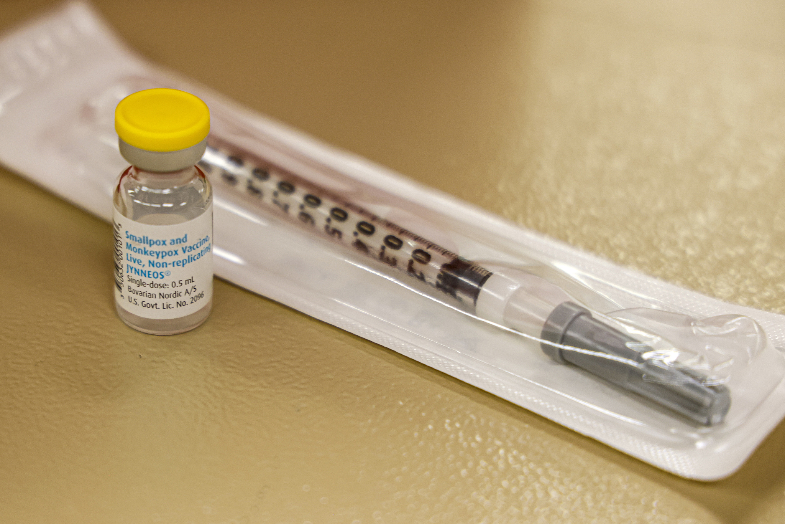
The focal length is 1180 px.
Query: If you measured the vaccine vial at <162, 214> with a tape, what would you get along its longest side, in m? A rough figure will do.
Result: 0.04 m
Query: What's the distance from my viewpoint to the white vial label at <163, 266>, in m? A rough figure will do.
Result: 0.19 m
Query: Let me know whether the vaccine vial at <162, 214> exceeds 0.031 m in width.
Result: no
Query: I'm wondering how far the white vial label at <163, 266> is from the vaccine vial at <162, 214>. In m, please. A rough figure will do.
Result: 0.01 m
